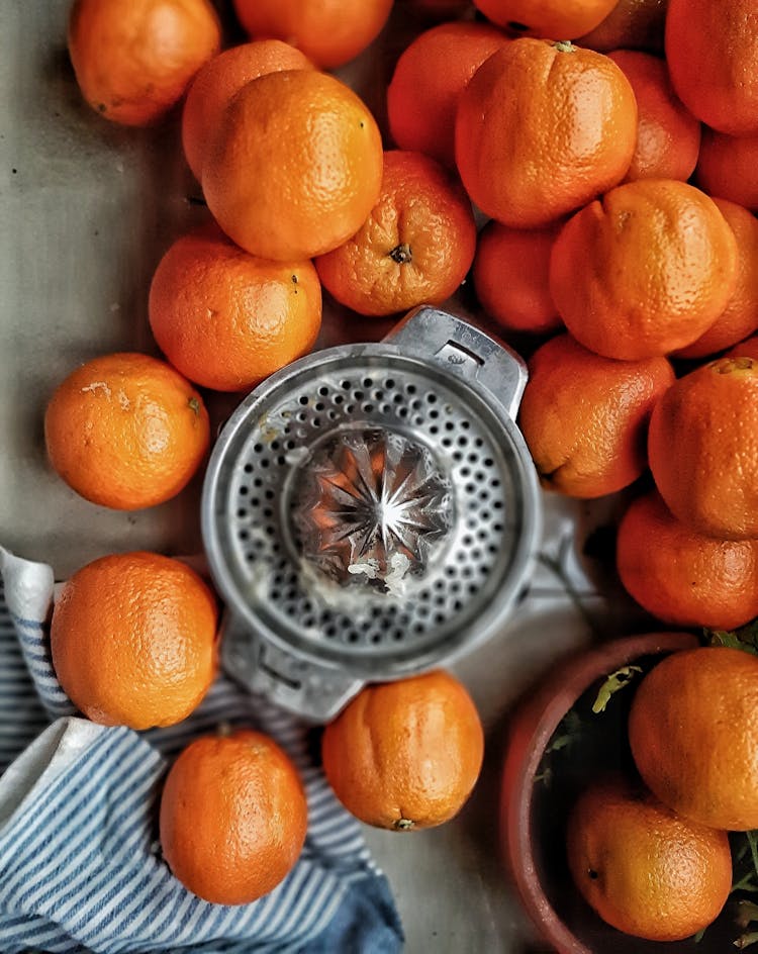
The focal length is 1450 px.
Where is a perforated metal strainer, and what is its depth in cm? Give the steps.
Location: (372, 513)
Opposite edges: (266, 692), (475, 328)
Size in the image = √((475 − 266)² + (692 − 328)²) = 420 px
Actual size ≈ 15.9 cm
Depth = focal length × actual size ÷ size in the image = 1450 × 15.9 ÷ 420 = 54.9 cm
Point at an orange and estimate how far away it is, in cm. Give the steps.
Location: (293, 165)
Opposite edges: (261, 256), (325, 74)
Size in the image = √((325 − 261)² + (256 − 74)²) = 193 px
Actual size ≈ 6.8 cm
Depth = focal length × actual size ÷ size in the image = 1450 × 6.8 ÷ 193 = 51.1 cm
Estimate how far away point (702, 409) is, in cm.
51.7
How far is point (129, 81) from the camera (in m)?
0.557
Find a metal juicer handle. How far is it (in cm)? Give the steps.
Location: (284, 674)
Opposite edges: (221, 641), (343, 705)
Size in the image = √((343 − 221)² + (705 − 641)²) = 138 px
Actual size ≈ 5.3 cm
Depth = focal length × actual size ÷ size in the image = 1450 × 5.3 ÷ 138 = 55.7 cm
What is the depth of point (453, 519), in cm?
55.3
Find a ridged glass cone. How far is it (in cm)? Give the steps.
Location: (371, 507)
Opposite edges: (326, 574), (415, 443)
Size in the image = √((415 − 326)² + (574 − 443)²) = 158 px
Actual size ≈ 6.1 cm
Depth = focal length × actual size ÷ size in the image = 1450 × 6.1 ÷ 158 = 56.0 cm
